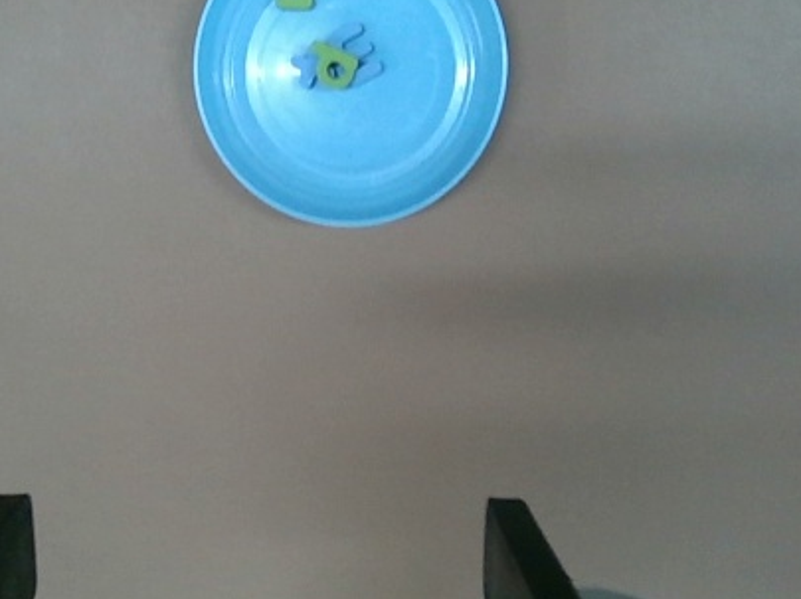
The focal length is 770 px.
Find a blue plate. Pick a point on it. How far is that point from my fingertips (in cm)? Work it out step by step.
Where the fingertips would meet: at (258, 541), depth ≈ 16.4 cm
Blue plate: at (351, 44), depth ≈ 50.0 cm
Ahead = object depth - fingertip depth = 50.0 - 16.4 = 33.6 cm
Right of the fingertips ≈ 3.9 cm
Down from the fingertips ≈ -19.7 cm
Total distance = √(ahead² + right² + down²) = √(33.6² + 3.9² + (-19.7)²) = 39.1 cm
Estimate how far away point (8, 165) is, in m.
0.533
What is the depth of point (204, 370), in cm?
55.4
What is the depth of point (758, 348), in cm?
53.1
